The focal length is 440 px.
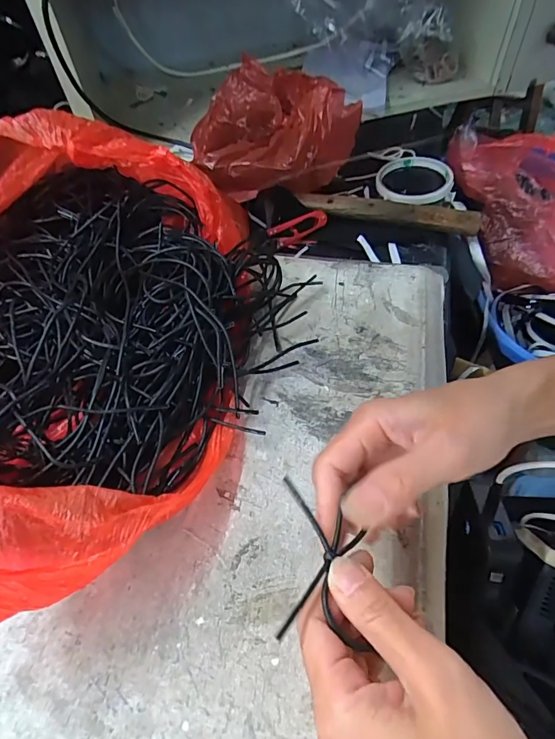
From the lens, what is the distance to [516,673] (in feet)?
0.88

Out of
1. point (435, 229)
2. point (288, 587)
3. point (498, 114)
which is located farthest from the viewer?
point (498, 114)

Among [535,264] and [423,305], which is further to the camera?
[535,264]

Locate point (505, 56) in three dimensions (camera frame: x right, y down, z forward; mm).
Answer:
(302, -415, 585)

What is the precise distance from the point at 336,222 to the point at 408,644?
0.41 metres

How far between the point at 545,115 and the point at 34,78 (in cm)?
193.5

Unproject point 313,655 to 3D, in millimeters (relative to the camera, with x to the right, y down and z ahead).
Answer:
(15, 116, 179)

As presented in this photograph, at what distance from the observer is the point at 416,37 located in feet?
1.95

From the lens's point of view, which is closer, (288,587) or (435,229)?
(288,587)

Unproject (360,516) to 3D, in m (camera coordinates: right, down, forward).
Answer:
(0.036, 0.064, 0.192)

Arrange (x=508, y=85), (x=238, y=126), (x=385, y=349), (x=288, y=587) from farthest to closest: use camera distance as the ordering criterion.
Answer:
(x=508, y=85) → (x=238, y=126) → (x=385, y=349) → (x=288, y=587)

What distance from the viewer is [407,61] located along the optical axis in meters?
0.64

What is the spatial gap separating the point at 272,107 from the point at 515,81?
361 mm

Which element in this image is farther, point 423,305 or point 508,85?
point 508,85

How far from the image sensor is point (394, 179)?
0.53 metres

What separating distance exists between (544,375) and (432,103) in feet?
1.75

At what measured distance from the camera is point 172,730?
22.3 cm

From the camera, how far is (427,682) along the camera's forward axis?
0.520 feet

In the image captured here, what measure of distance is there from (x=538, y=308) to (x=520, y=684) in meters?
0.45

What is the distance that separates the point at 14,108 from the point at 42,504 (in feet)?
1.79

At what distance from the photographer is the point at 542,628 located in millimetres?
290

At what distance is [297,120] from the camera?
48.8 cm

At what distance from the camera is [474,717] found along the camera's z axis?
0.15 m
